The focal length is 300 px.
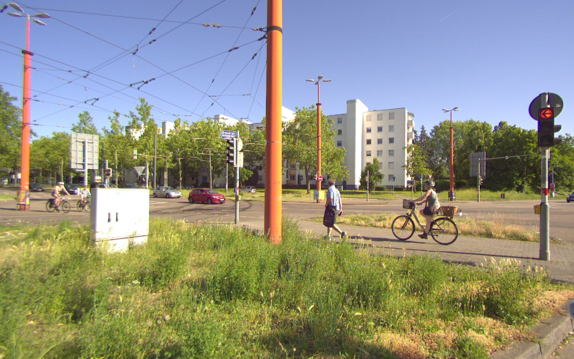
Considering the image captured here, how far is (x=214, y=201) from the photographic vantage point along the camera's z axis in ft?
98.3

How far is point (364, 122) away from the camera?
2893 inches

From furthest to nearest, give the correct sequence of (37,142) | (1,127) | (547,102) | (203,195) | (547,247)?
(37,142) > (1,127) > (203,195) > (547,247) > (547,102)

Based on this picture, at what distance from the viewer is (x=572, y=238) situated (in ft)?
29.1

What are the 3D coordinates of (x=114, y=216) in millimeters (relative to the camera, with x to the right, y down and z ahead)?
(-3843, 797, 6782)

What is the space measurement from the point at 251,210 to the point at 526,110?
15.3 meters

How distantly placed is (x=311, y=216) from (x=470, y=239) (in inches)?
281

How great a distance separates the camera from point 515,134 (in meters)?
56.8

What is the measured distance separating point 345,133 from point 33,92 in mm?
64653

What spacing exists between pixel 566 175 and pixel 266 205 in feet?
252

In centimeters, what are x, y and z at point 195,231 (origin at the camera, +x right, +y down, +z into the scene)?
(-235, 129, 777)

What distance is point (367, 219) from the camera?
41.9ft

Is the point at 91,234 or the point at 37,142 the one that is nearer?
the point at 91,234

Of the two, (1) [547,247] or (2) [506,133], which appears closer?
(1) [547,247]

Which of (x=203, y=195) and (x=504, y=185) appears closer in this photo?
(x=203, y=195)

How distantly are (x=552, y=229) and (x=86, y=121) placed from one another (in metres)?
65.3

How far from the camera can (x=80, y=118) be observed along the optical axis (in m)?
55.6

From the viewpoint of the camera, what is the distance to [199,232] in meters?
7.82

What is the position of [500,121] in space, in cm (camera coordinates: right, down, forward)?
(5409, -1405, 7618)

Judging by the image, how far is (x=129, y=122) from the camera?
43.7 meters

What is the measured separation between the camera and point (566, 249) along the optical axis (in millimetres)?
7419

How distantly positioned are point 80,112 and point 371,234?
205 ft

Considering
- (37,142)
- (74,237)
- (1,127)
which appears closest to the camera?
(74,237)
